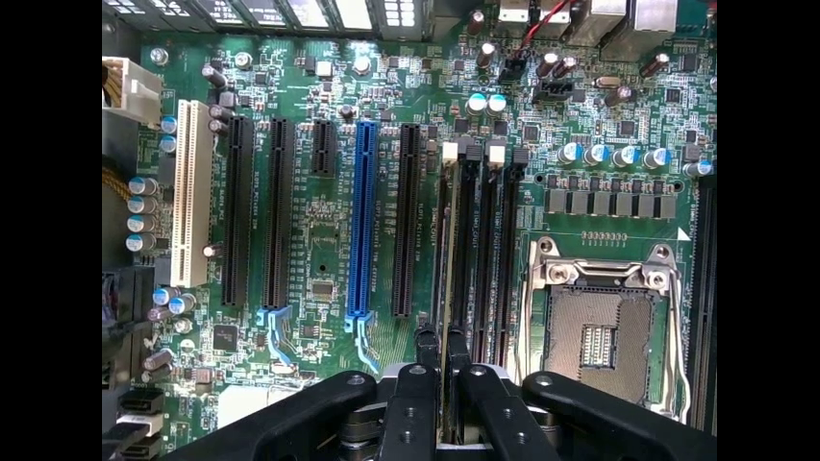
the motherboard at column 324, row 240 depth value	19cm
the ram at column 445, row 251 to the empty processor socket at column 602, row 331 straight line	8cm
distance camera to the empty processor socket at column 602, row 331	18cm
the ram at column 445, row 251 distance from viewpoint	18cm
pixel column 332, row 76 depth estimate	18cm
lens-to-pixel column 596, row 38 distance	17cm
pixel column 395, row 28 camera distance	17cm
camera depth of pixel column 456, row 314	18cm
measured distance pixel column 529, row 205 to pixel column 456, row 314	6cm
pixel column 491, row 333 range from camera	18cm
